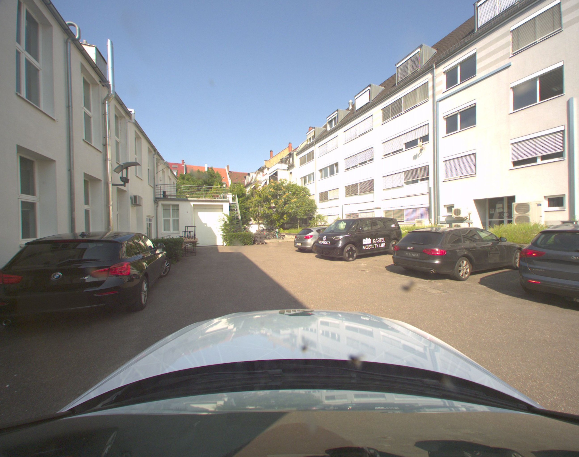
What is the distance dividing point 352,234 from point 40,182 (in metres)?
10.5

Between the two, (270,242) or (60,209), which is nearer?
(60,209)

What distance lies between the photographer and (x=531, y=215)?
10929mm

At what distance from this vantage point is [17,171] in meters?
5.07

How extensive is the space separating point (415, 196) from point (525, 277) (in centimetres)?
1419

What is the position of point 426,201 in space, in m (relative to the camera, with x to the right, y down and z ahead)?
(9.97, -1.91, 16.21)

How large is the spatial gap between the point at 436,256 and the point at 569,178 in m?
10.7

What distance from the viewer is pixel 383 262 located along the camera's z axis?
8.77 meters

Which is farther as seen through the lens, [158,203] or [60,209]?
[158,203]

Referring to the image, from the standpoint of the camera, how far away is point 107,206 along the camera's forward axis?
9368mm

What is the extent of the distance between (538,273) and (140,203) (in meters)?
16.2

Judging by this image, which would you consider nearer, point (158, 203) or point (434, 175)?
point (434, 175)

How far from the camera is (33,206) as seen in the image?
6250 mm

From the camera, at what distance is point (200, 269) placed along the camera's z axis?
7543 millimetres

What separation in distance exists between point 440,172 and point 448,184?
1.00m

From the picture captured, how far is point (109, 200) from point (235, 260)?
584 cm

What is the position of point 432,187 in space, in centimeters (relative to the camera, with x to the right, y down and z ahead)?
(1010, -288, 1572)

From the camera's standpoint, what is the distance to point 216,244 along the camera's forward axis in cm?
1962

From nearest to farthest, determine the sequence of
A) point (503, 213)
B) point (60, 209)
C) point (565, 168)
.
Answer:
point (60, 209)
point (565, 168)
point (503, 213)

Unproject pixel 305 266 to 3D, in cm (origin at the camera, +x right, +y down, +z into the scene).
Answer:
(45, 147, 825)

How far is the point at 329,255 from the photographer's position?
9.42 m

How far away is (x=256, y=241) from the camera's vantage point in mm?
18740

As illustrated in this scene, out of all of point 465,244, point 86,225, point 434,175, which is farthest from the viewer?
point 434,175
